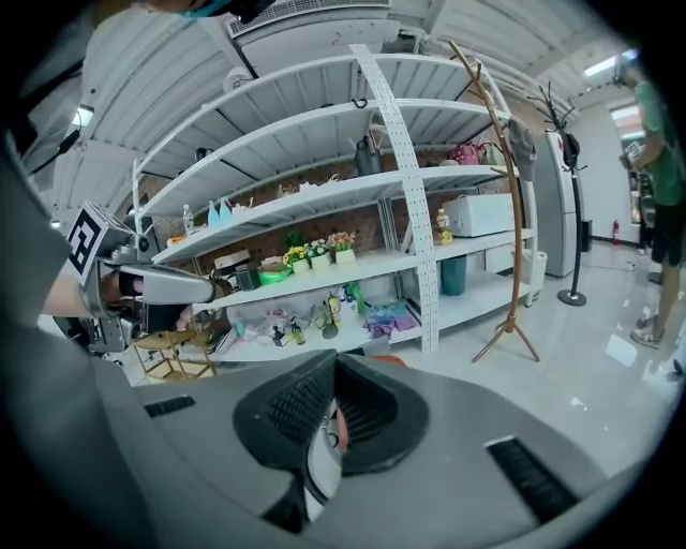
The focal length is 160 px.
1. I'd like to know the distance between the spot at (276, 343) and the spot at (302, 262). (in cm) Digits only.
58.7
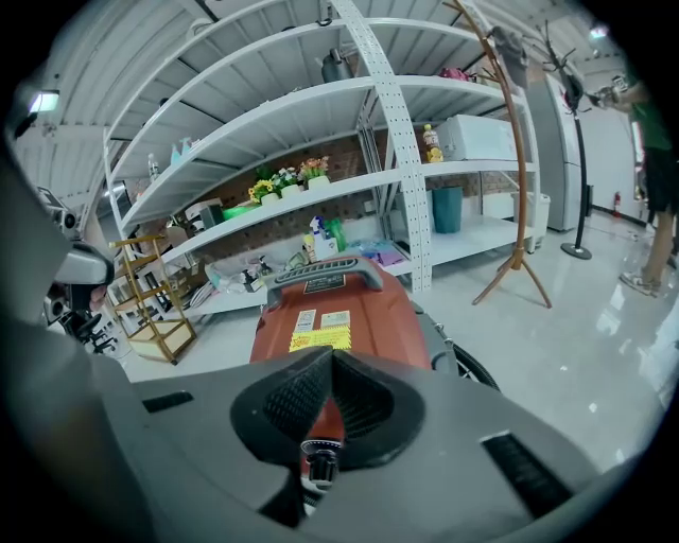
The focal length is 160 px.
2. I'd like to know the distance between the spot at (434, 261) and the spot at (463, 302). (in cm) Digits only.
24.5
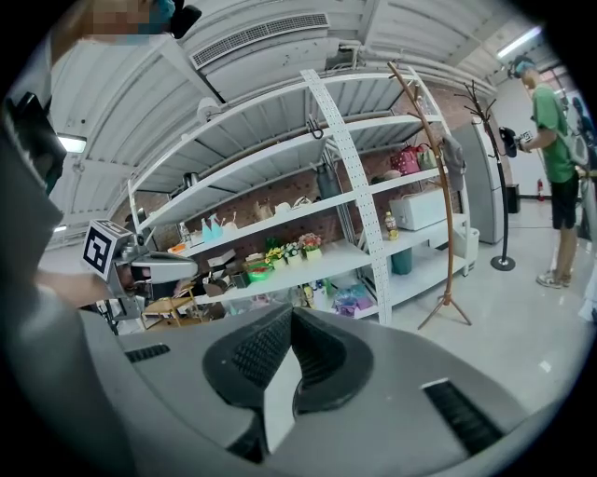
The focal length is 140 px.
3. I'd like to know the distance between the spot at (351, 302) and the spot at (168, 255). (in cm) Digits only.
113.6
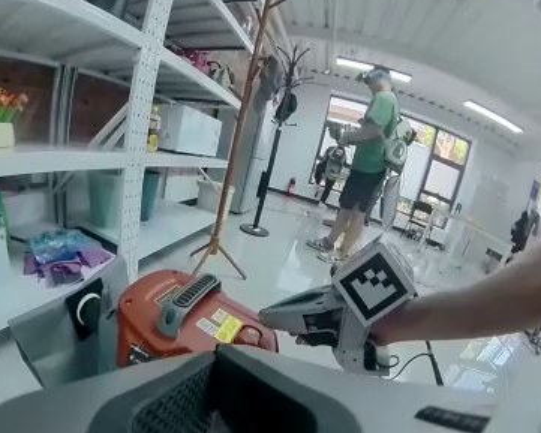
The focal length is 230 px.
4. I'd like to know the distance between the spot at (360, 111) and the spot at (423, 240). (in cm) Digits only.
298.2
